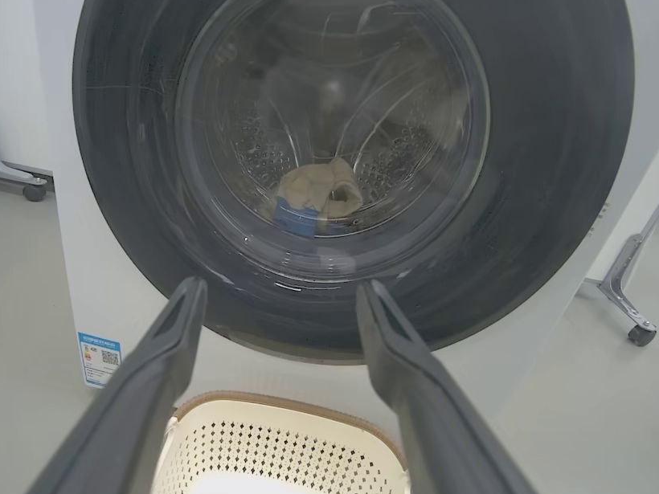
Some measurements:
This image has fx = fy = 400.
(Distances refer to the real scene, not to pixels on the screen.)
the point at x=624, y=74 to the point at x=71, y=240 straight line:
0.552 meters.
distance from camera to the point at x=429, y=268:
0.420 meters.
point-to-point distance the point at x=500, y=206–the point at x=221, y=181:
0.280 meters.
estimated depth of the point at x=71, y=415:
0.551 meters.
sensor-to-point at x=221, y=181 distance:
0.421 meters.
distance from camera to the point at x=624, y=74:
0.279 meters.
closer one (the point at x=71, y=240, the point at x=111, y=455):
The point at x=111, y=455.
